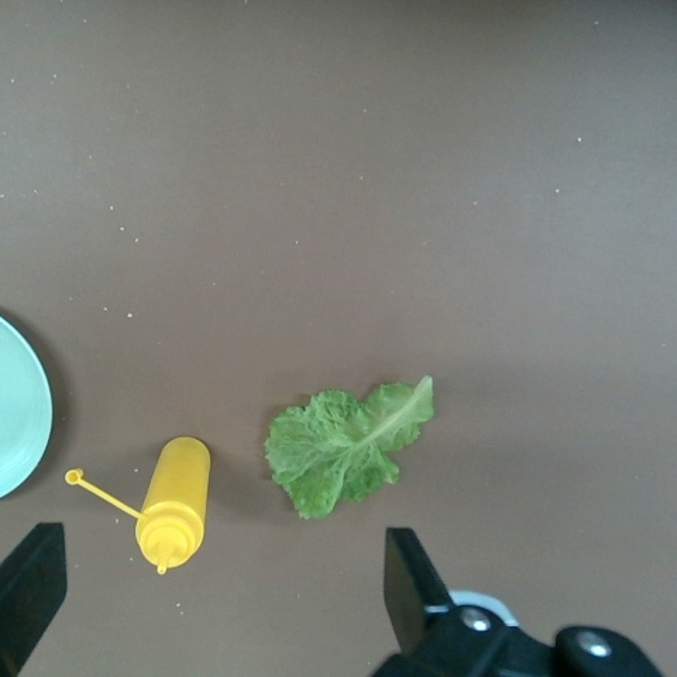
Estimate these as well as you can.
Question: Suppose a hand passes sideways just in front of the lens, blocking the yellow squeeze bottle at (169, 529) earlier than the green lettuce leaf. From which side, left or right, did it enter?
Answer: Left

Question: Turning the picture a quarter turn counterclockwise, is the yellow squeeze bottle at (169, 529) then below or above the green lettuce leaf?
Answer: Below

